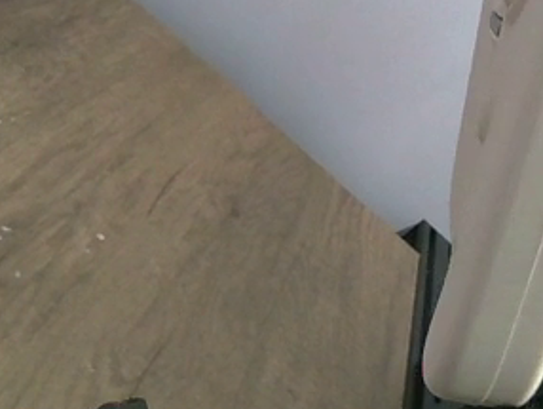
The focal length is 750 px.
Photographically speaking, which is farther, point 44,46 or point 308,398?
point 44,46

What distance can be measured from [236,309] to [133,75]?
225 mm

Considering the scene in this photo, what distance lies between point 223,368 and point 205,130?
233 millimetres

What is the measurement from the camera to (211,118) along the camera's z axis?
664mm

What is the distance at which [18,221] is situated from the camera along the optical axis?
1.477 feet

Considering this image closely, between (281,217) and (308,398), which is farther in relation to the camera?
(281,217)

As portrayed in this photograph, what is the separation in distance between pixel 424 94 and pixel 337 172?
0.131 meters

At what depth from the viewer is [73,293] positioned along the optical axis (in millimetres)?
444

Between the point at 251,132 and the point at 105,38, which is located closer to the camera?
the point at 105,38

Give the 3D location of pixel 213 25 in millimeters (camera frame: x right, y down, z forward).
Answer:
(-59, -184, 763)

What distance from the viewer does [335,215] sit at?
70.2 cm

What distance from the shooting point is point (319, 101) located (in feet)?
2.553

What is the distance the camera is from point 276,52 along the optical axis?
2.501ft

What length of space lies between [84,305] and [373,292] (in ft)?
0.971

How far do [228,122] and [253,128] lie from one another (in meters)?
0.031

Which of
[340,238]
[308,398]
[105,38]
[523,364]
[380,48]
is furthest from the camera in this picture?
[380,48]

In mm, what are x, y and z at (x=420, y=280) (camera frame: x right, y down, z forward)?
(148, 75, 735)

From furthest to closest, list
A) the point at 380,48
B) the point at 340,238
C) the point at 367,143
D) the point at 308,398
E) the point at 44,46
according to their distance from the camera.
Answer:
the point at 367,143, the point at 380,48, the point at 340,238, the point at 44,46, the point at 308,398

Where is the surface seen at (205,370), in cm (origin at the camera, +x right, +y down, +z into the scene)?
(-4.1, 10.3, 47.6)

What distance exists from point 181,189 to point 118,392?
0.190 meters

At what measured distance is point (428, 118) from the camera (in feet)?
2.505

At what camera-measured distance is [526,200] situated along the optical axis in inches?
3.58

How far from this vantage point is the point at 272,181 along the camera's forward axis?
66.6 centimetres
